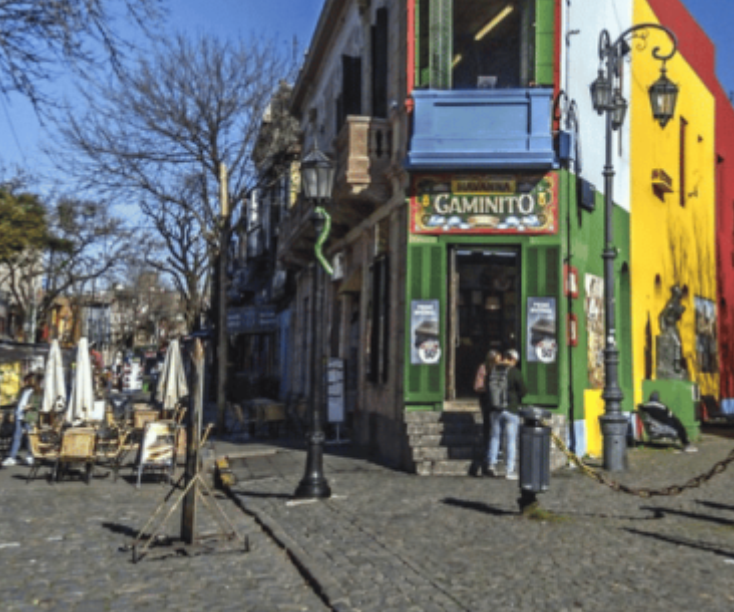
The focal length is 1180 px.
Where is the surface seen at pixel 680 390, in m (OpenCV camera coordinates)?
(5.50, 1.48, 20.60)

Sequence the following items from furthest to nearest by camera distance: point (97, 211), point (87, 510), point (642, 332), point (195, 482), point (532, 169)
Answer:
point (97, 211)
point (642, 332)
point (532, 169)
point (87, 510)
point (195, 482)

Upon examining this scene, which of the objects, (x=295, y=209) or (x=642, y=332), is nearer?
(x=642, y=332)

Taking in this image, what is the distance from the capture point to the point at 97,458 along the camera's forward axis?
17.3 m

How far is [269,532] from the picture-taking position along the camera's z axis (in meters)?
11.2

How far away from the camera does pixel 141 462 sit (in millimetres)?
16227

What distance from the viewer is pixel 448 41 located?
16497 mm

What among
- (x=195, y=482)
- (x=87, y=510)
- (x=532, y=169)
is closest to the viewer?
(x=195, y=482)

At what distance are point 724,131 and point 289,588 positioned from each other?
27305 mm

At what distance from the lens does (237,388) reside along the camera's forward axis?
119ft

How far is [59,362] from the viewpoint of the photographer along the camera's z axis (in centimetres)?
2107

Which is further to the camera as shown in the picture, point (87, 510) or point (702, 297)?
point (702, 297)

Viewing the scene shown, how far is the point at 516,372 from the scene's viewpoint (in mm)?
14957

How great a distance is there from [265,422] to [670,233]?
9.87 meters

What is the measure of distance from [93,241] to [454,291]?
3306cm

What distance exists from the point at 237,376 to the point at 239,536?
90.6ft

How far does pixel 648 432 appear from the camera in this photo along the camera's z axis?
1965 cm

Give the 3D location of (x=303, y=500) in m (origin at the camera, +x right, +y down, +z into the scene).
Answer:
(-0.69, 2.14, 13.20)

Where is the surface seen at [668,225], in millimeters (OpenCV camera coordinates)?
(6388, -1695, 24677)

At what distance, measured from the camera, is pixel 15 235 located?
117ft

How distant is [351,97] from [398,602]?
15.6 metres

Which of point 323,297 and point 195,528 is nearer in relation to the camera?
point 195,528

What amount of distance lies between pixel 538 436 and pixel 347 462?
691cm
